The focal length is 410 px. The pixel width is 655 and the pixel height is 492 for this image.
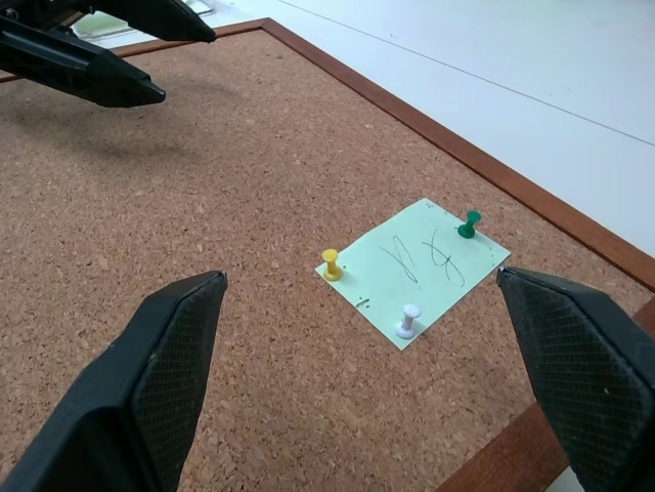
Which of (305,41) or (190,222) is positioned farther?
(305,41)

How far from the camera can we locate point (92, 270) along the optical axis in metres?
0.169

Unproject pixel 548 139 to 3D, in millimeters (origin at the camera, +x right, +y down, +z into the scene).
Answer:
(148, -70, 263)

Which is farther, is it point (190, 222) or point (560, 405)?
point (190, 222)

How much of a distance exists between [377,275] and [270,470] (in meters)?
0.084

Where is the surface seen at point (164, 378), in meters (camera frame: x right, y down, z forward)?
(-0.027, 0.022, 0.067)

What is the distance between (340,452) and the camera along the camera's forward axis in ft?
0.402

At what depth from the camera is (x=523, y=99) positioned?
301mm

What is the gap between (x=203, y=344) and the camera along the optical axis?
0.285 feet

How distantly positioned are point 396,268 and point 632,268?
0.343 feet

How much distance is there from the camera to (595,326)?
0.069 meters

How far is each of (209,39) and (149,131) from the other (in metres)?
0.068

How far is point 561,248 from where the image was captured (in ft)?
0.604

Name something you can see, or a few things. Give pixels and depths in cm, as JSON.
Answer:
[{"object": "green pushpin", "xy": [471, 222], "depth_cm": 18.1}, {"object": "green note", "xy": [415, 273], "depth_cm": 17.1}]

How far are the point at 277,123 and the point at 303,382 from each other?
0.169 meters

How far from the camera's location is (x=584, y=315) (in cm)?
7.2

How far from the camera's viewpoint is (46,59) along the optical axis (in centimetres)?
21.0

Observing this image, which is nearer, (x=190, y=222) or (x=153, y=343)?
(x=153, y=343)
